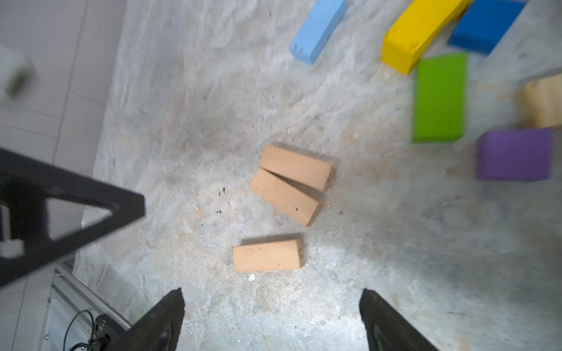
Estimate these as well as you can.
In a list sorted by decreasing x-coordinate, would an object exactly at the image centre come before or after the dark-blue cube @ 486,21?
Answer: after
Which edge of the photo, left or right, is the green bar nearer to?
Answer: right
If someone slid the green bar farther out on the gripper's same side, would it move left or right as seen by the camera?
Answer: right
